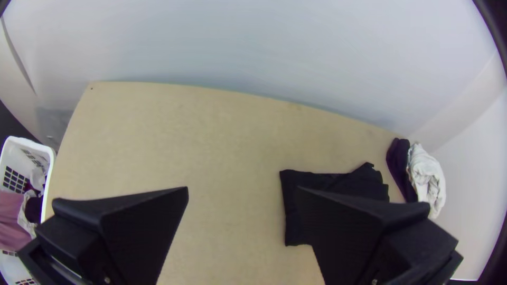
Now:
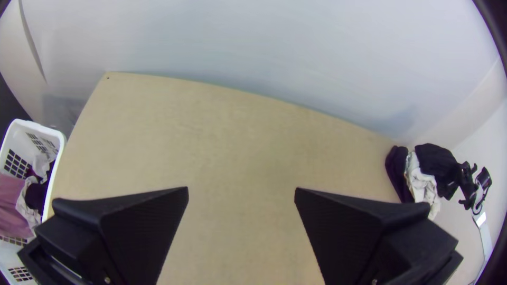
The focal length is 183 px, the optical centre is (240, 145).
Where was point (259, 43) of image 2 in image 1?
[241, 38]
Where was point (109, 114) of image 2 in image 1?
[95, 125]
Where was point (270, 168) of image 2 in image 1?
[260, 171]
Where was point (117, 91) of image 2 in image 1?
[102, 99]
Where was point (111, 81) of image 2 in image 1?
[96, 90]
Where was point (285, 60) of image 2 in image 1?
[272, 55]
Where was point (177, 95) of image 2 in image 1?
[161, 99]
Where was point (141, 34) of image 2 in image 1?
[120, 40]
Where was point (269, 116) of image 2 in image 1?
[258, 115]
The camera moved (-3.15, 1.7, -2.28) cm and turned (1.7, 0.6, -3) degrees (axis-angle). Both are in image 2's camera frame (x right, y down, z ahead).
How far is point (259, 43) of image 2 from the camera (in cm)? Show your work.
Same point in image 1: (241, 38)
Lens distortion: too large to triangulate
Estimated depth ~ 37.0 cm
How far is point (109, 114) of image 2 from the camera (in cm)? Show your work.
Same point in image 1: (95, 125)
Lens distortion: too large to triangulate
Estimated depth ~ 34.6 cm
